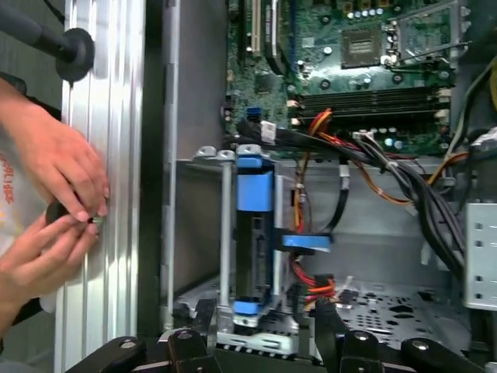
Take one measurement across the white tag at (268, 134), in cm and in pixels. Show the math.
Physical size ≈ 2.1 cm
Edge pixels: (268, 122), (268, 143)
Size in pixels = 143 − 122 = 21 px
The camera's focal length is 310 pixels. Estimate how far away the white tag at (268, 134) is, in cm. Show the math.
Depth = focal length × physical size ÷ size in pixels = 310 × 2.1 ÷ 21 = 31.0 cm
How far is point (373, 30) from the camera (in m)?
0.329
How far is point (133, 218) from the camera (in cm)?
44.0
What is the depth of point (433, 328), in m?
0.236
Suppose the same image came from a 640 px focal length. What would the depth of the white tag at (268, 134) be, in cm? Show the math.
Depth = focal length × physical size ÷ size in pixels = 640 × 2.1 ÷ 21 = 64.0 cm
